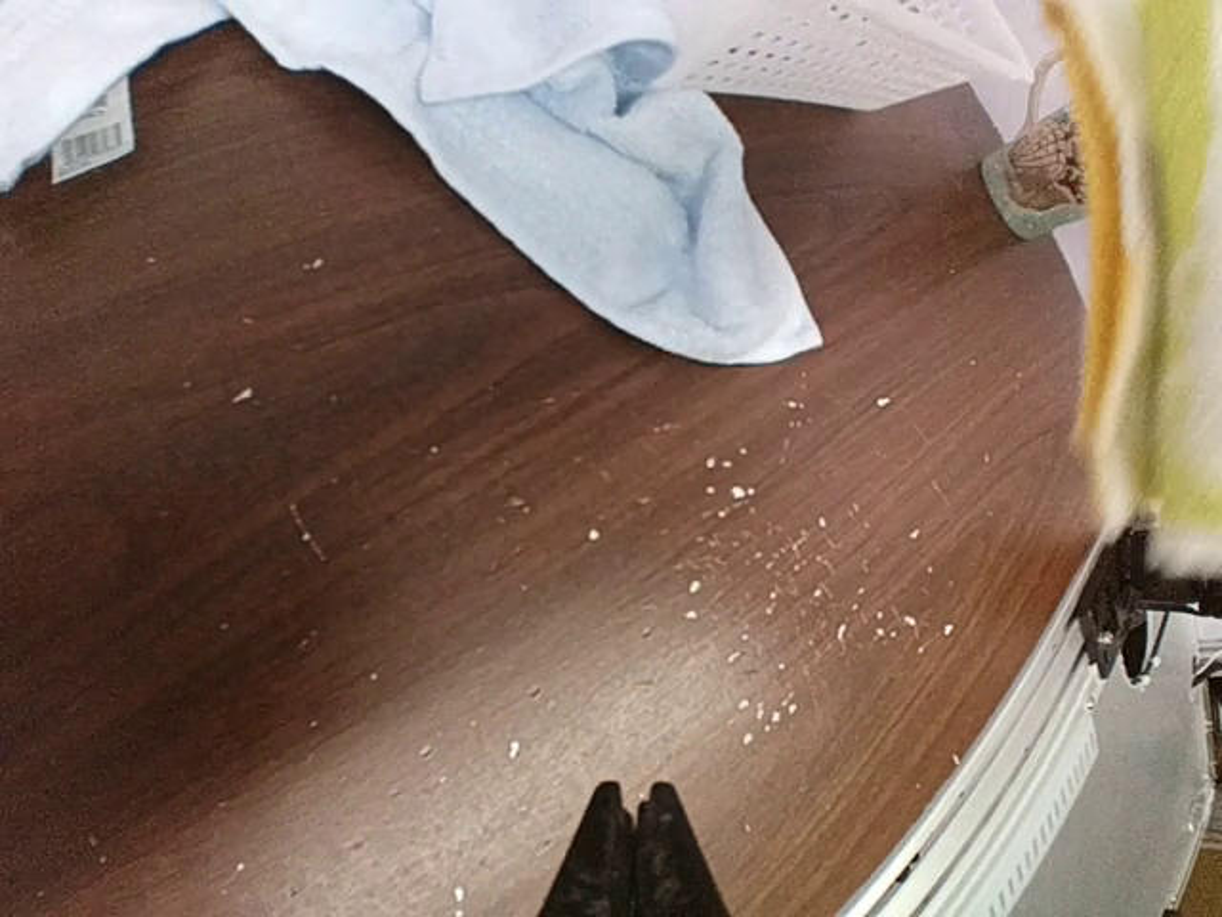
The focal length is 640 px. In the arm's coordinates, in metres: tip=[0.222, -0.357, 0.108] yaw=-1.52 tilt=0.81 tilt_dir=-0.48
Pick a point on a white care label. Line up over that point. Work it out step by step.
White care label: at (111, 134)
Where the gripper would land: (478, 730)
Error right in the picture ≈ -0.150 m
Error up in the picture ≈ 0.176 m
Picture right, in the arm's axes = (cos(yaw), sin(yaw)) = (cos(-1.52), sin(-1.52)) = (0.051, -0.999)
Picture up, in the arm's axes = (-sin(yaw), cos(yaw)) = (0.999, 0.051)
Move = error right * picture right + error up * picture up = -0.150 * (0.051, -0.999) + 0.176 * (0.999, 0.051) = (0.168, 0.159) m
New position = tip + move = (0.222, -0.357) + (0.168, 0.159) = (0.390, -0.198) m
Length of the move = sqrt(0.168^2 + 0.159^2) = 0.231 m
Lined up already (within 0.02 m)? 0.231 >= 0.02, so no
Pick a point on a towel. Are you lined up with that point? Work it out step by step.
Towel: at (608, 172)
Where the gripper would land: (478, 730)
Error right in the picture ≈ 0.029 m
Error up in the picture ≈ 0.190 m
Picture right, in the arm's axes = (cos(yaw), sin(yaw)) = (cos(-1.52), sin(-1.52)) = (0.051, -0.999)
Picture up, in the arm's axes = (-sin(yaw), cos(yaw)) = (0.999, 0.051)
Move = error right * picture right + error up * picture up = 0.029 * (0.051, -0.999) + 0.190 * (0.999, 0.051) = (0.191, -0.019) m
New position = tip + move = (0.222, -0.357) + (0.191, -0.019) = (0.413, -0.376) m
Length of the move = sqrt(0.191^2 + (-0.019)^2) = 0.192 m
Lined up (within 0.02 m)? 0.192 >= 0.02, so no
